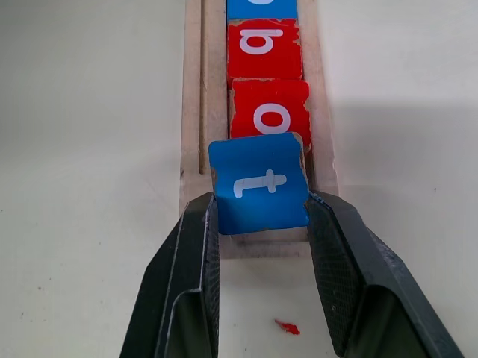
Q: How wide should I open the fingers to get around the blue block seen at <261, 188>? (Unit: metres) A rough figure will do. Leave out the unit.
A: 0.03
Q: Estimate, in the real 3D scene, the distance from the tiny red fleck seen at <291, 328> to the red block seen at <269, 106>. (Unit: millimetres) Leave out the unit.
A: 79
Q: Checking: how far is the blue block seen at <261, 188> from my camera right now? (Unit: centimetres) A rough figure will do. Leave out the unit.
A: 10
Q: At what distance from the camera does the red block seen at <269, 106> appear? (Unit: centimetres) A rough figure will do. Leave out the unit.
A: 11
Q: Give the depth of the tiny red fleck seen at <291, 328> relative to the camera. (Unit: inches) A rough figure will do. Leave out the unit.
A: 4
